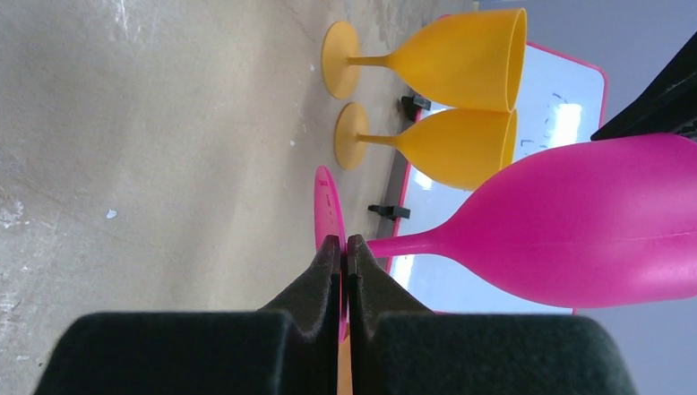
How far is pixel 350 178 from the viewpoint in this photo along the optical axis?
452 mm

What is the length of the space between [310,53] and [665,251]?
29.2 centimetres

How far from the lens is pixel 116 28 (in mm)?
200

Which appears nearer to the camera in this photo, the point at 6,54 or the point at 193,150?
the point at 6,54

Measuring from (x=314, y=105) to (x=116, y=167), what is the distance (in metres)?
0.191

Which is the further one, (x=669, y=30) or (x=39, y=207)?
(x=669, y=30)

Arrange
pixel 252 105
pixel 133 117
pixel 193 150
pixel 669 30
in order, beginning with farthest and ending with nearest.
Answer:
pixel 669 30, pixel 252 105, pixel 193 150, pixel 133 117

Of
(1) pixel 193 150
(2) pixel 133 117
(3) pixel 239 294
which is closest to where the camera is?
(2) pixel 133 117

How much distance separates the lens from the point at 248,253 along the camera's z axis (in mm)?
319

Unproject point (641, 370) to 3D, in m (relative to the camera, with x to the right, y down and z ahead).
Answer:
(0.435, 0.257, 0.570)

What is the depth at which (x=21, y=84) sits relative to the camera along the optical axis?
0.170 meters

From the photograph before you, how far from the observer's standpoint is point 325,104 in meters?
0.381

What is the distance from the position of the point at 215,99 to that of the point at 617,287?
249 millimetres

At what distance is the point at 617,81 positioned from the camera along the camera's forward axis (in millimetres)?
689

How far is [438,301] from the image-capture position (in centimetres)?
52.2

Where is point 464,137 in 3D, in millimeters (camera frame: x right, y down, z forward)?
(101, -52, 340)

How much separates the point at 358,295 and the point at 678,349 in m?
0.703

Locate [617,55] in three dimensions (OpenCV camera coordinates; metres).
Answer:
(0.489, -0.259, 0.701)

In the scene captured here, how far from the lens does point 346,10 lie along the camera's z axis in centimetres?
38.3

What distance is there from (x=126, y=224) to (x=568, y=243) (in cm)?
22.6

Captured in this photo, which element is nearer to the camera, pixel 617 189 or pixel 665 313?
pixel 617 189

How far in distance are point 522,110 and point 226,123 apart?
0.459 meters

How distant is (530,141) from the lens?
57.0 centimetres
